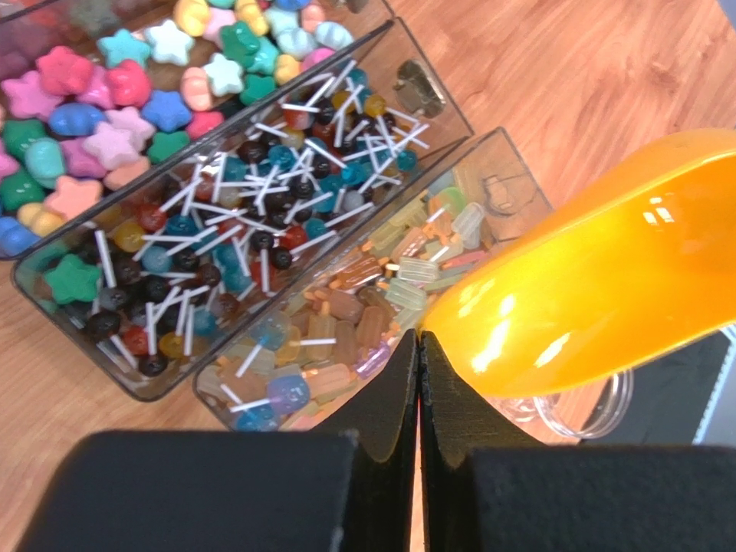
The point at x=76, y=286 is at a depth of 10.0 in.
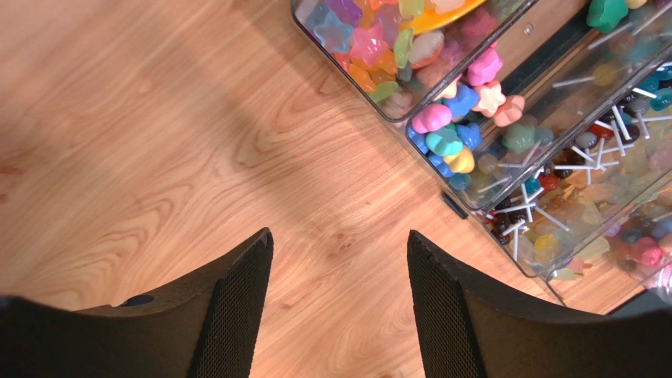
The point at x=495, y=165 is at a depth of 9.8 in.
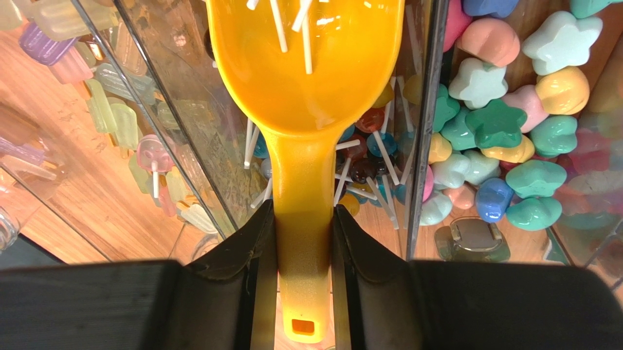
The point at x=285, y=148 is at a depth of 4.2 in.
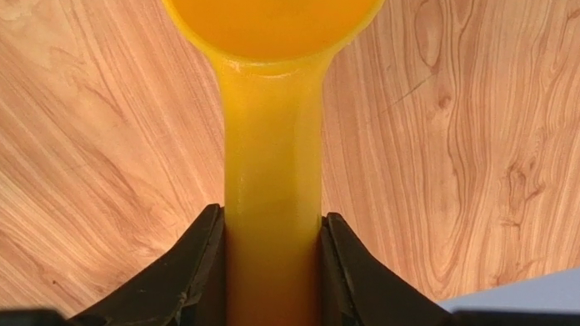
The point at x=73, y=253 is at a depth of 15.0 in.
